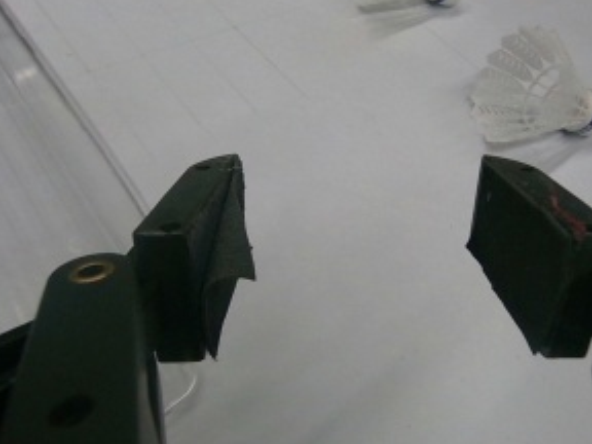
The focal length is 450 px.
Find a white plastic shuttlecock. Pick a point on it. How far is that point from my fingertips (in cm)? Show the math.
Where the fingertips would meet: pixel (357, 198), depth ~ 10.8 cm
White plastic shuttlecock: pixel (531, 99), depth ~ 27.4 cm
Forward = object depth - fingertip depth = 27.4 - 10.8 = 16.6 cm
Right of the fingertips ~ 11.5 cm
Down from the fingertips ~ -6.9 cm
Total distance = sqrt(forward**2 + right**2 + down**2) = sqrt(16.6**2 + 11.5**2 + (-6.9)**2) = 21.3 cm
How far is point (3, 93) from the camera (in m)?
0.218
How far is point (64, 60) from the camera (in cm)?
23.7
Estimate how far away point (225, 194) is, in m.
0.096
